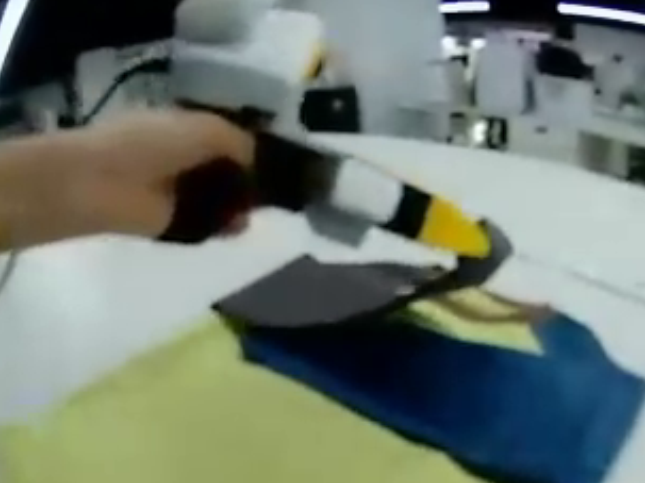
Compute the depth of the garment @ column 490, row 384 in camera coordinates. No need to be exact. Use a full sentence. The garment @ column 490, row 384 sits 0.28 meters from the camera.
Distance from camera to the spot at column 45, row 262: does it exceed 0.3 meters? Yes
what depth is the spot at column 552, row 435 at
No need to be exact. Use a full sentence. Seen from the camera, the spot at column 552, row 435 lies at a depth of 0.23 meters.
